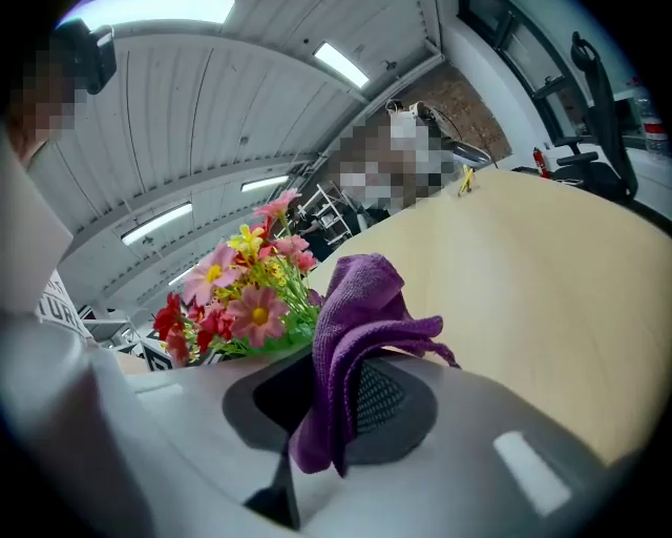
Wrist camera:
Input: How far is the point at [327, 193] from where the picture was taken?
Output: 423.6 cm
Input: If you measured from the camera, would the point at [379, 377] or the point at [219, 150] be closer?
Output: the point at [379, 377]
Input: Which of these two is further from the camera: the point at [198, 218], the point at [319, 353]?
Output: the point at [198, 218]
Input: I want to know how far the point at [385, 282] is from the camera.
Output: 8.2 cm
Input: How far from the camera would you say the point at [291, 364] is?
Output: 7.6 cm
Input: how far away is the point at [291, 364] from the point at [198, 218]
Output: 433.7 cm
